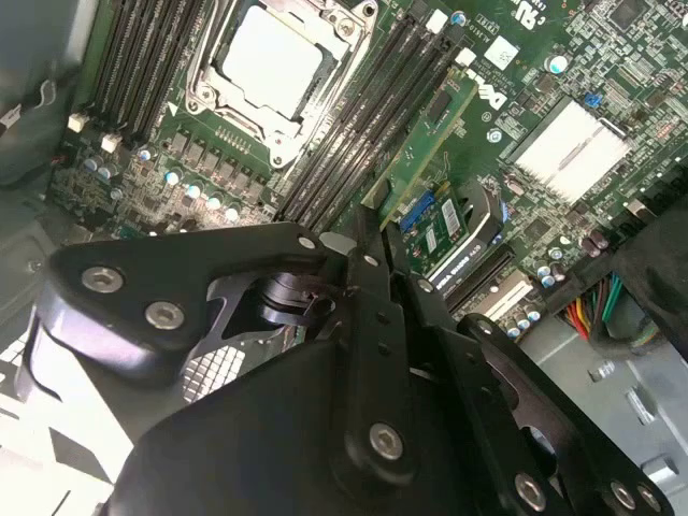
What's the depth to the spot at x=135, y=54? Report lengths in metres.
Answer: 0.227 m
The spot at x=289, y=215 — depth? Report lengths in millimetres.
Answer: 270 mm
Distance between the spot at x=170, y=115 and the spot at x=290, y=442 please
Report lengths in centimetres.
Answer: 22.9 cm
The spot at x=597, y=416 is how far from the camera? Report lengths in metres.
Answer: 0.225 m
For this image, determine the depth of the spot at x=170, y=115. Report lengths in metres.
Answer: 0.245 m
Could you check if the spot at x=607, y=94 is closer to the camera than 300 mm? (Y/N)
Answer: Y
